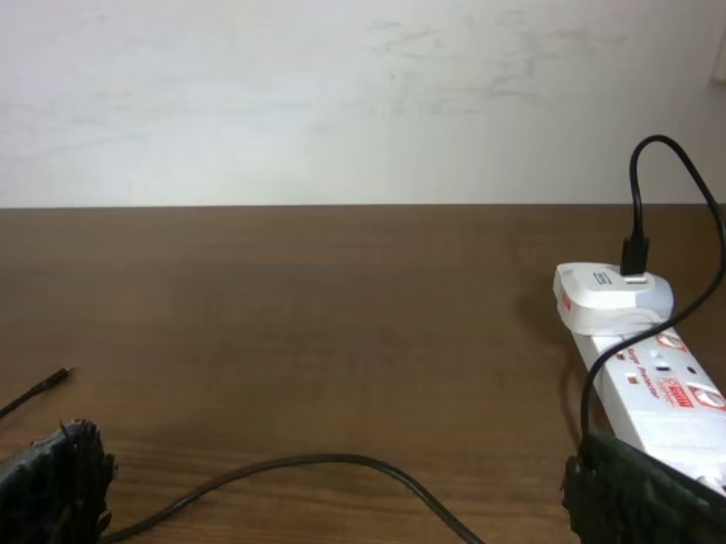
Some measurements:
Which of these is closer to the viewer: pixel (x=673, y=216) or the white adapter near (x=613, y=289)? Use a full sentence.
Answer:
Pixel (x=673, y=216) and the white adapter near (x=613, y=289) differ in depth, and the closer of them is the white adapter near (x=613, y=289).
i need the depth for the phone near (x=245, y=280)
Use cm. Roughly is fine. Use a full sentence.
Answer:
This photo doesn't show any phone.
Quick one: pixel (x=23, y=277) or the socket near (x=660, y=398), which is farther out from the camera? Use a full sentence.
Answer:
Given the socket near (x=660, y=398) and pixel (x=23, y=277), the farther one from the lens is pixel (x=23, y=277).
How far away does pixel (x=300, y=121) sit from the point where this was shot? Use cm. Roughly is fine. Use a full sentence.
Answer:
Pixel (x=300, y=121) is at a depth of 58 centimetres.
